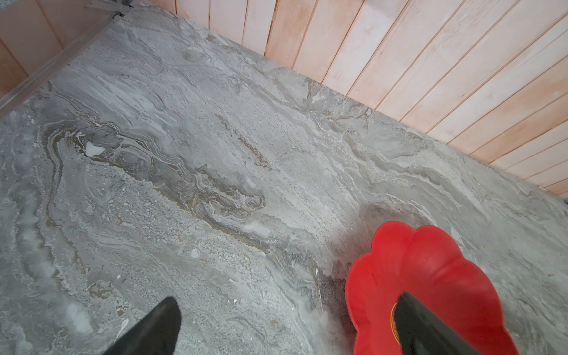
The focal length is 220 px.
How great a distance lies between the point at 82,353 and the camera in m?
0.20

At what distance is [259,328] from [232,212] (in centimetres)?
13.4

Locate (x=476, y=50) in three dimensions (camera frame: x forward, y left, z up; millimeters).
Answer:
(396, -344, 213)

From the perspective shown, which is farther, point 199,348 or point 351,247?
point 351,247

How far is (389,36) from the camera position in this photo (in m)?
0.41

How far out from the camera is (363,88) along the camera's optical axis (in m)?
0.49

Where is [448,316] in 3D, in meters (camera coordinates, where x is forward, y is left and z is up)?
(0.326, -0.245, -0.194)

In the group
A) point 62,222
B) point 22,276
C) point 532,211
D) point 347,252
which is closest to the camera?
point 22,276

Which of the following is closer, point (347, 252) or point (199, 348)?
point (199, 348)

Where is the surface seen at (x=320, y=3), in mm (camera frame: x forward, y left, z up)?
(390, -63, 283)

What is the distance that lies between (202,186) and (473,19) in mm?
498

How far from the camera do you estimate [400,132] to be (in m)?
0.49

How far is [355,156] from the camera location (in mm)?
416

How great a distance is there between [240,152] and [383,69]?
336mm

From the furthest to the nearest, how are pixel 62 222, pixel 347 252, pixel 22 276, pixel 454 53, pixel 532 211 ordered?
1. pixel 532 211
2. pixel 454 53
3. pixel 347 252
4. pixel 62 222
5. pixel 22 276

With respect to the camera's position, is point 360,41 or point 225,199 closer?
point 225,199

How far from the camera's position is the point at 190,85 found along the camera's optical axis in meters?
0.37

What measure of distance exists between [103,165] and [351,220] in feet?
1.14

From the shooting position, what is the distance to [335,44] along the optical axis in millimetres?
435

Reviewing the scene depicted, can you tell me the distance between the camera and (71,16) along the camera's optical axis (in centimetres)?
37.9

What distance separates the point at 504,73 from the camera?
0.41 m

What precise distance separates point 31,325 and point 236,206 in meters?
0.21

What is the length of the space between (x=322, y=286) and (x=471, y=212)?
371 mm
